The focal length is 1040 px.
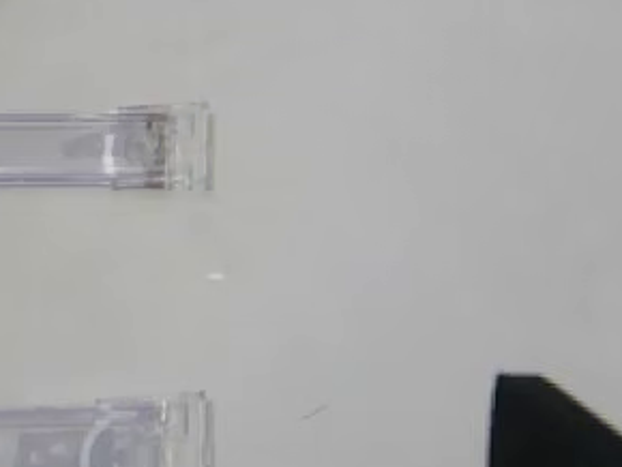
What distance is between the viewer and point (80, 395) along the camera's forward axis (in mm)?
340

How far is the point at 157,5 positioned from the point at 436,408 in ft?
0.703

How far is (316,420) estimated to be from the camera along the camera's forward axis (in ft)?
1.122

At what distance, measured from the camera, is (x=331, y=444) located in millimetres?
337

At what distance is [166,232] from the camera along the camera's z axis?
380 mm

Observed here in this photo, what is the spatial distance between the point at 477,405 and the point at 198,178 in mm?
132

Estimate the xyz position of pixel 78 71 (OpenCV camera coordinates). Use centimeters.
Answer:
(-9.5, -6.6, 42.3)

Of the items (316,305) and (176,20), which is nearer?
(316,305)

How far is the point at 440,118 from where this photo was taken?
421 mm

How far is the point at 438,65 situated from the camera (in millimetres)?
437

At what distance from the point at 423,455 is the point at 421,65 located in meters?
0.172

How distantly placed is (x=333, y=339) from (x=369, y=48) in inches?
5.57

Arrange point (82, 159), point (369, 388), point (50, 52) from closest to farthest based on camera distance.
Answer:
point (369, 388) → point (82, 159) → point (50, 52)

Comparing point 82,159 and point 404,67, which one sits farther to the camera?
point 404,67

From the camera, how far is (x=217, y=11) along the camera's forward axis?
44.8 centimetres

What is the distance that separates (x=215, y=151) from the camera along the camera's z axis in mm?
404

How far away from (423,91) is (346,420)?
0.495 feet

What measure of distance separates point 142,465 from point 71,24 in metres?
0.202

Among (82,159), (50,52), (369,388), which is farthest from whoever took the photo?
(50,52)

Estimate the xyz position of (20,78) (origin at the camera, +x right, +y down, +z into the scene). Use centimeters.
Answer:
(-11.8, -6.3, 41.9)

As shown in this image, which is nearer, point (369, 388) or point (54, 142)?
point (369, 388)

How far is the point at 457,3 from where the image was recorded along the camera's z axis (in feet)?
1.508

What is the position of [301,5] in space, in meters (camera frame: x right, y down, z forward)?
(-0.004, -0.099, 0.453)
